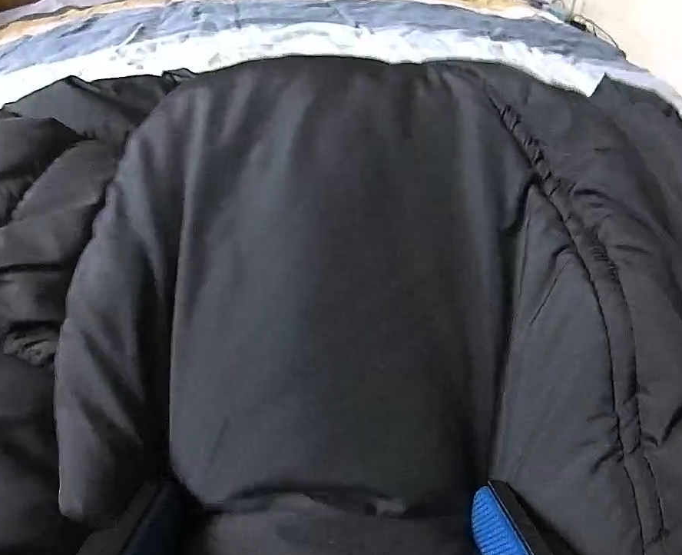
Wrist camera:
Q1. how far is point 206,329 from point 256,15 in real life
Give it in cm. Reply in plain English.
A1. About 78.5 cm.

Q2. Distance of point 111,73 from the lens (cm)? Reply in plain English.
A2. I'd say 50.7 cm.

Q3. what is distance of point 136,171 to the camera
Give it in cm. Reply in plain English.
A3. Around 13.9 cm.

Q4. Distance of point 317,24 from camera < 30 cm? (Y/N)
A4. N.

